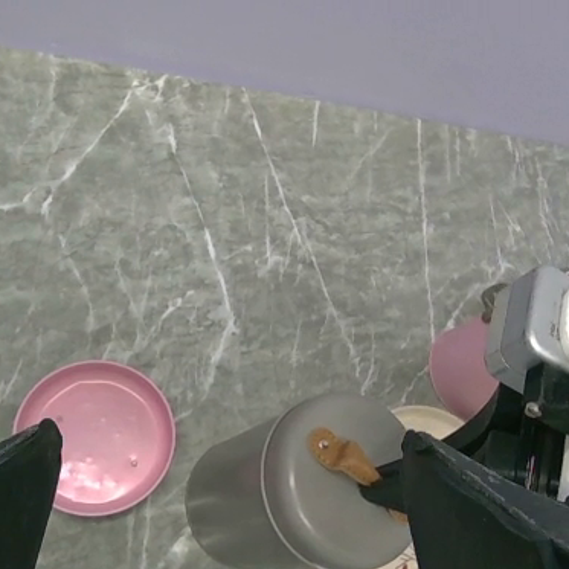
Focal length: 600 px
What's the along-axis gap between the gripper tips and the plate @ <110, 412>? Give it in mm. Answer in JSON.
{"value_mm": 179}
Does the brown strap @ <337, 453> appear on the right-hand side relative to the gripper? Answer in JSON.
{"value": true}
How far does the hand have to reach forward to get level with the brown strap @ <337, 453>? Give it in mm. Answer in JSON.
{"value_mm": 98}
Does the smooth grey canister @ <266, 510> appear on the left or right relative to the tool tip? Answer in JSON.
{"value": "right"}
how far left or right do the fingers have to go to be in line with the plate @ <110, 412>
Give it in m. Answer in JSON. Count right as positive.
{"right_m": -0.104}
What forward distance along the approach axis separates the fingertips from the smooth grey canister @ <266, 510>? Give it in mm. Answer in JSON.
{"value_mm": 77}
